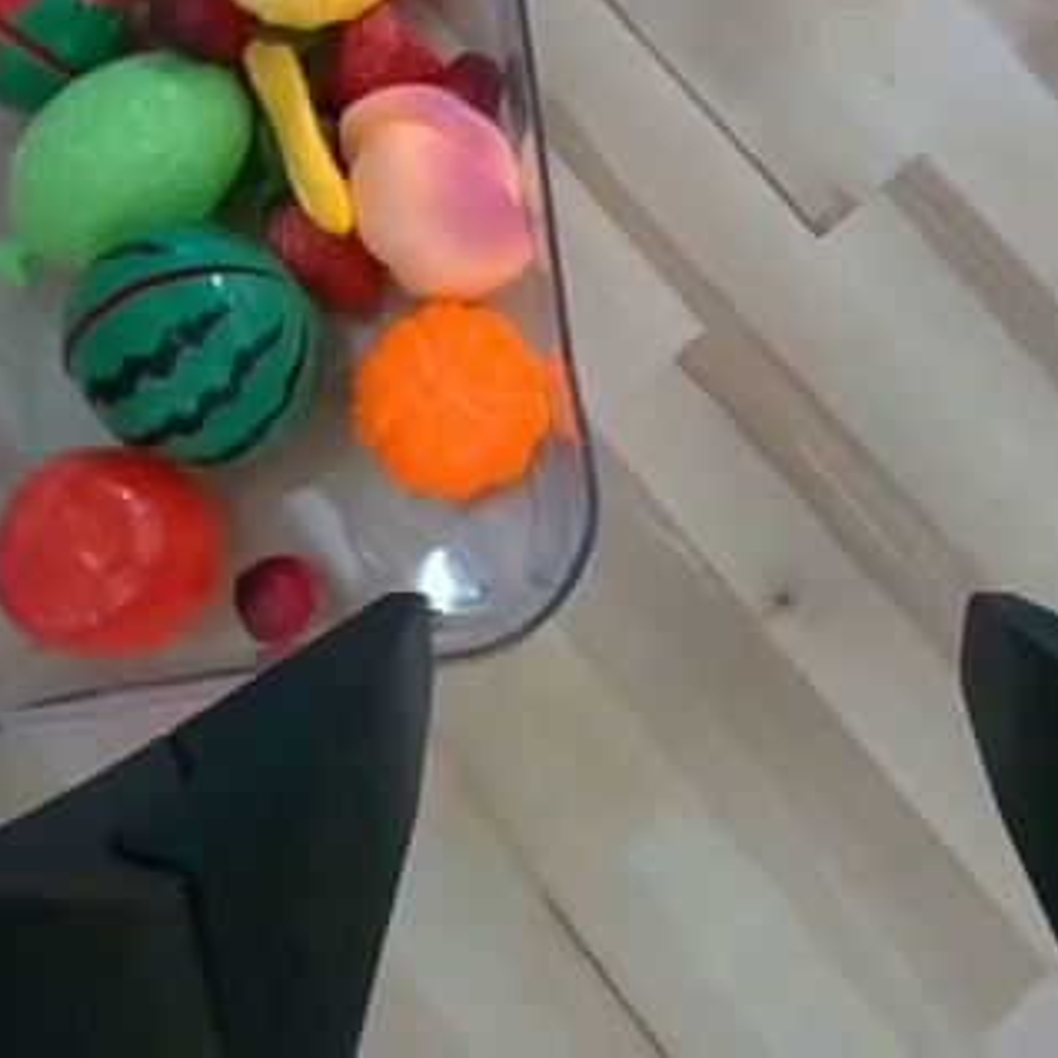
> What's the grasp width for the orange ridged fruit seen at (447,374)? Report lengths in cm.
Around 4.8 cm
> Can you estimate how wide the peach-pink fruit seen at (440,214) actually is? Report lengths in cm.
Around 5.0 cm
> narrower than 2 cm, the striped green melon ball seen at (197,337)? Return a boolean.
False
